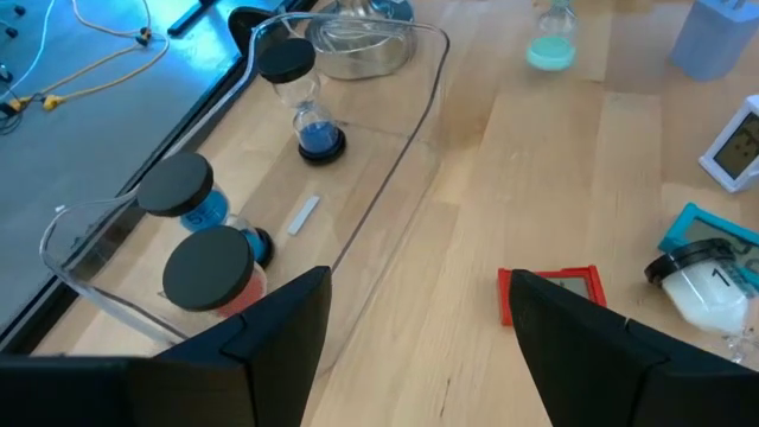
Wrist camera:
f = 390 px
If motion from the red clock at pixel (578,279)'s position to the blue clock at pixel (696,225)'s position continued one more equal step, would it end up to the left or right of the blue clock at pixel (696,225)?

Right.

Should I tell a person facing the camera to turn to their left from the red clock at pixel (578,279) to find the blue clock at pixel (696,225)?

Yes.

